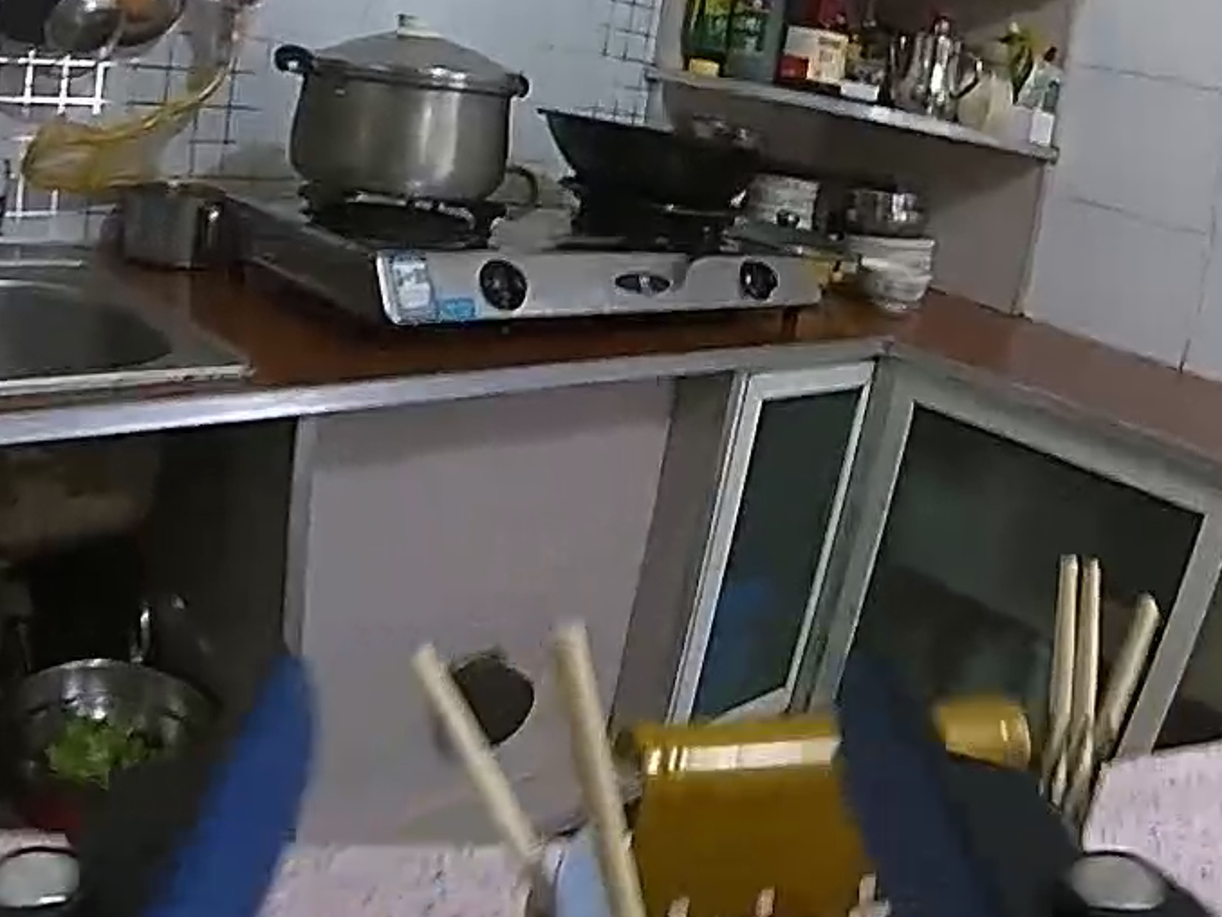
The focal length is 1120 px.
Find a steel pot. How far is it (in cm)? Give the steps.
Pixel: (405, 116)
Edges: (298, 103), (509, 113)
Size in pixels = sqrt((509 - 298)**2 + (113 - 103)**2) = 211 px
Actual size ~ 23.4 cm
Depth = focal length * actual size / size in pixels = 1120 * 23.4 / 211 = 124.2 cm
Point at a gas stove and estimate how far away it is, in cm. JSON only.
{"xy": [394, 262], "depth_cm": 105.2}
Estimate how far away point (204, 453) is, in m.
1.070
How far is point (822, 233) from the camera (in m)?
2.043
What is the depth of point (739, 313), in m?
1.458
